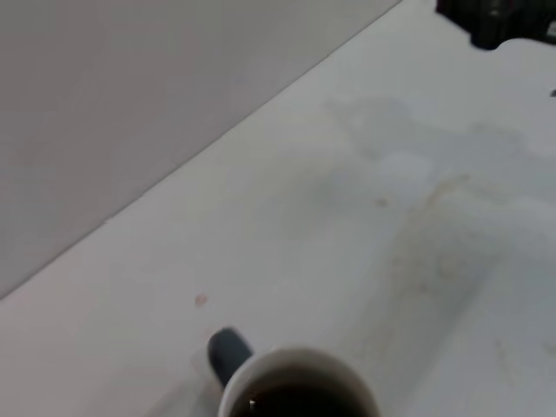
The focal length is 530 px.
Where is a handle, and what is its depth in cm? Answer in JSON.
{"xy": [227, 352], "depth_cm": 34.6}
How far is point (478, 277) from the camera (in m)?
0.414
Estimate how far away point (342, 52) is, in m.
0.616
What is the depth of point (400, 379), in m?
0.361
